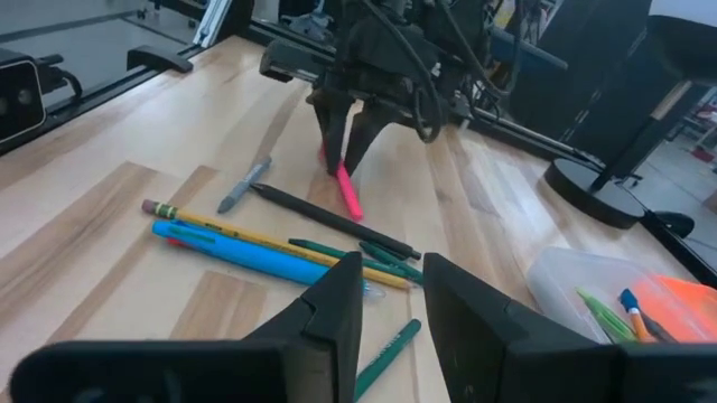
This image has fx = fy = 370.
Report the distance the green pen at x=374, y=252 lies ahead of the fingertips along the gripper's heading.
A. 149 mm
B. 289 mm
A. 149 mm
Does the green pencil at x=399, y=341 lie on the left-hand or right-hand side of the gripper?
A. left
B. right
B. right
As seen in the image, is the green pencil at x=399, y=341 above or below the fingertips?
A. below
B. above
A. below
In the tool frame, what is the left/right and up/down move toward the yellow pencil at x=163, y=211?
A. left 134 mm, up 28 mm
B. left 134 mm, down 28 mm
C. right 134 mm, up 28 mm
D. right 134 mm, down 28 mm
B. left 134 mm, down 28 mm
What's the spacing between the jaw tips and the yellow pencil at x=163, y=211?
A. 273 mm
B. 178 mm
B. 178 mm
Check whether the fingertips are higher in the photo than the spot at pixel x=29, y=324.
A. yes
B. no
A. yes
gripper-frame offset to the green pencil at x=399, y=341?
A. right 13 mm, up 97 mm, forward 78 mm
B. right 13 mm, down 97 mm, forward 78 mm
B. right 13 mm, down 97 mm, forward 78 mm
